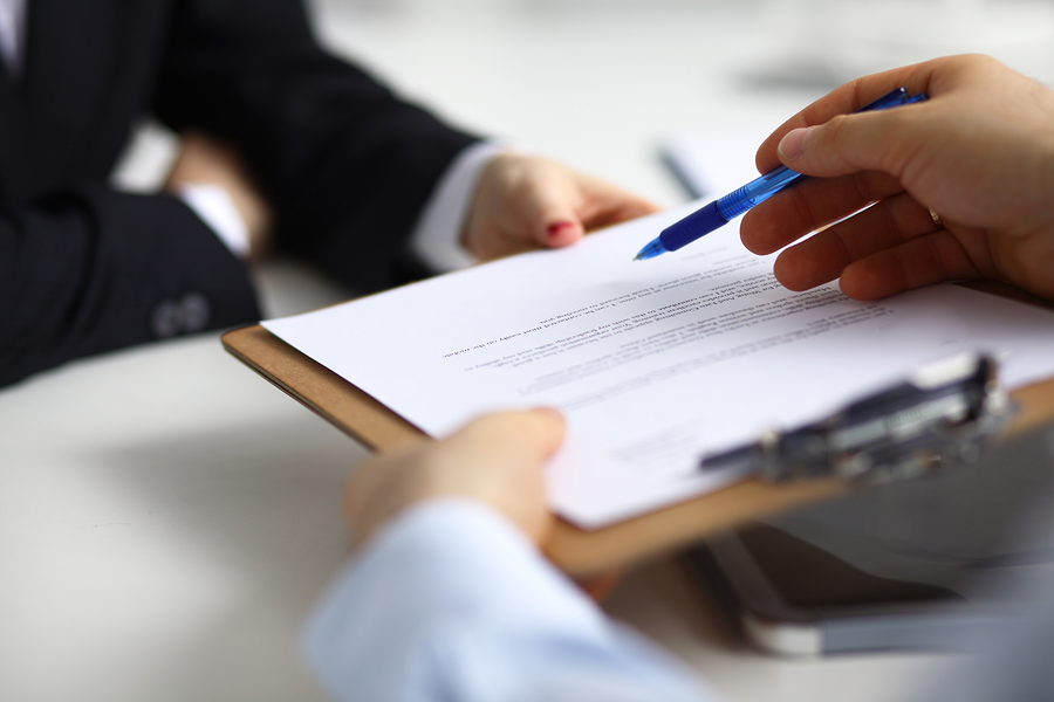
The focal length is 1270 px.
<question>Tell me how far into the scene the metal clip of clipboard at pixel (889, 429) sits, measured from the camera. (in centimetres) Digits only.</question>
<answer>38.2</answer>
<question>Tell me the distance from the camera to the white shirt cuff at pixel (451, 210). (in centimetres) Digits only.</question>
<answer>71.0</answer>
<question>Point (225, 438) and point (737, 374): which is further from the camera?</question>
<answer>point (225, 438)</answer>
<question>How much is the distance from the blue ballpoint pen at pixel (746, 195) to the white shirt cuff at pixel (451, 210)? (in centimetres) Digits only.</question>
<answer>23.3</answer>
<question>How far away from the viewer does the blue ballpoint pen at pixel (746, 195) sit? (in centimetres) Digits only.</question>
<answer>52.0</answer>
<question>Which is closer: point (938, 268), point (124, 391)?</question>
<answer>point (938, 268)</answer>
